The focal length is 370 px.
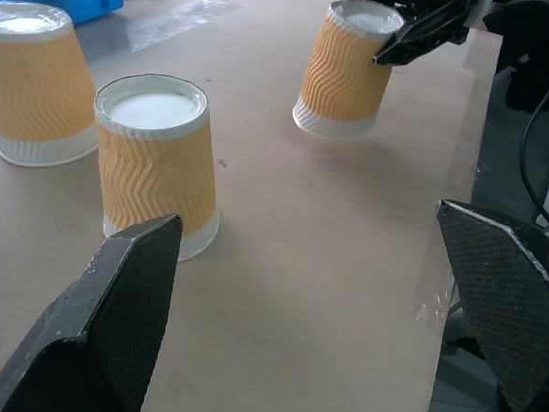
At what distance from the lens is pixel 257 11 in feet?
1.73

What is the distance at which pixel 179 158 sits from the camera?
18.0cm

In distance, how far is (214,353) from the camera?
182mm

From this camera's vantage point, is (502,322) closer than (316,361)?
Yes

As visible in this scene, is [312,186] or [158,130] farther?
[312,186]

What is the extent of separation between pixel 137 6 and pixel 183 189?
0.41 metres

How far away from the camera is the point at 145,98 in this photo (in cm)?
19.1

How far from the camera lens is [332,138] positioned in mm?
328

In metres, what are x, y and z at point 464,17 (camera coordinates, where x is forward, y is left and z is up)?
(0.293, -0.154, 0.154)

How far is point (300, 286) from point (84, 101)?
0.20 meters

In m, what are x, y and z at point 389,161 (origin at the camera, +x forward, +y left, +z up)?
(0.317, -0.100, 0.039)

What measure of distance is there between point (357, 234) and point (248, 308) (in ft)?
0.31

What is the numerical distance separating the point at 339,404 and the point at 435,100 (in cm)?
35.4

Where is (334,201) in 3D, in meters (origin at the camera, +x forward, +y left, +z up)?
(0.273, -0.045, 0.004)

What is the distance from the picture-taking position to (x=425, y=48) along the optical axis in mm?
284

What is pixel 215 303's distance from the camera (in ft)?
0.66

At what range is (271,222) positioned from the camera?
9.82 inches

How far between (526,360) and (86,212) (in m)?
0.24

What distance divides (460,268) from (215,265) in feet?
0.51

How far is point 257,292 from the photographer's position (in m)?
0.21

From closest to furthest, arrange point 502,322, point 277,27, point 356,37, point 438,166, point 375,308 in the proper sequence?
point 502,322 → point 375,308 → point 356,37 → point 438,166 → point 277,27

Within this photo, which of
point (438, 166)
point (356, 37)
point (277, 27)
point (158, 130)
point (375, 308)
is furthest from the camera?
point (277, 27)

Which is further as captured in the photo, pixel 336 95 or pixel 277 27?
pixel 277 27
